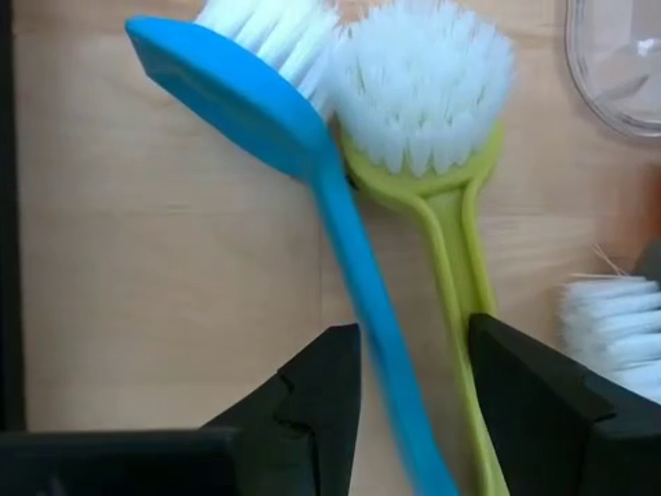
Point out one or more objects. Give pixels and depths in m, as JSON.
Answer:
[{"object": "light blue long-handled dish brush", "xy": [325, 207], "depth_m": 0.109}]

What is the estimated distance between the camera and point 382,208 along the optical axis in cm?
12.7

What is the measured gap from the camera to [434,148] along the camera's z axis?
0.097 m

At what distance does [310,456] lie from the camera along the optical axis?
5.8 cm

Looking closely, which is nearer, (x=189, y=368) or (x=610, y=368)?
(x=610, y=368)

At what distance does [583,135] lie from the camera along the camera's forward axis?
4.84 inches

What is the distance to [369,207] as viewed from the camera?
127 mm

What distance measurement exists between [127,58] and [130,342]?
3.18 inches

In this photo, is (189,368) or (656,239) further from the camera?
(189,368)

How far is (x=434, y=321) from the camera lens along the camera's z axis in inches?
5.02

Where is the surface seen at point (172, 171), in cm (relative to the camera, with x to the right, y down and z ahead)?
(-4.4, -2.2, 13.1)

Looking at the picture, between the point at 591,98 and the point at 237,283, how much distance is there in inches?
4.53

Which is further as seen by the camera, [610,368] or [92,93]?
[92,93]

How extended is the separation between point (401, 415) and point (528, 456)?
0.125 ft

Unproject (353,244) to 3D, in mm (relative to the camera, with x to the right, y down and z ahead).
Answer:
(6, -1, 108)

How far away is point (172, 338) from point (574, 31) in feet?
0.477

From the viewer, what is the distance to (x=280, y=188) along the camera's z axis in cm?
12.9

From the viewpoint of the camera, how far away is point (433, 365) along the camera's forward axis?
12.8cm
